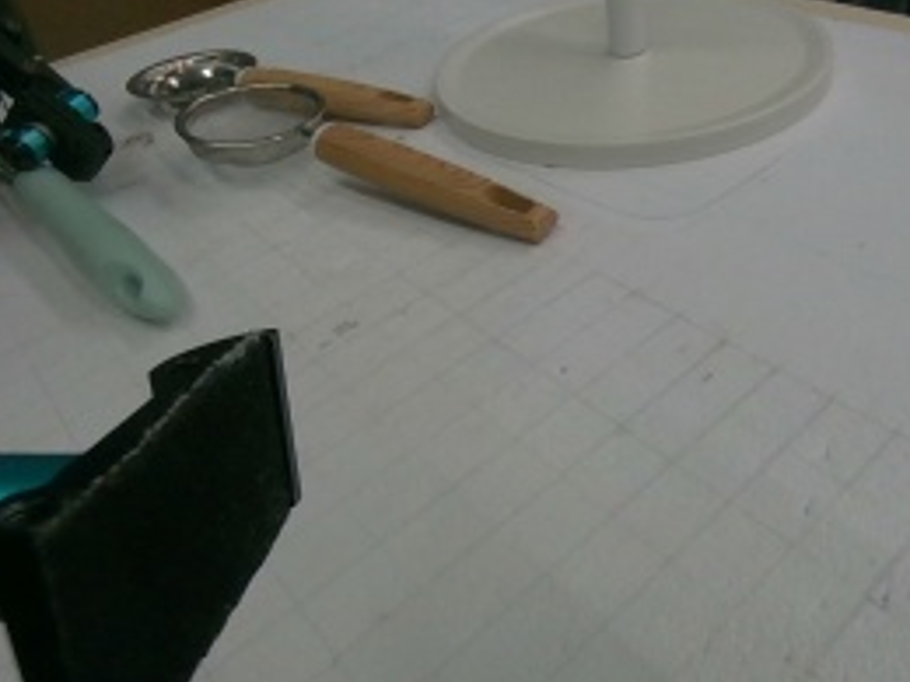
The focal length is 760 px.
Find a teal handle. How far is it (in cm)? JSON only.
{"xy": [113, 260], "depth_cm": 28.6}
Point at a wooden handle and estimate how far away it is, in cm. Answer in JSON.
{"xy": [439, 187], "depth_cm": 30.5}
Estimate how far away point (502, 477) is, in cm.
21.0
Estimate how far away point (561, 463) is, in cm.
21.1
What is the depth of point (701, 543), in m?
0.187
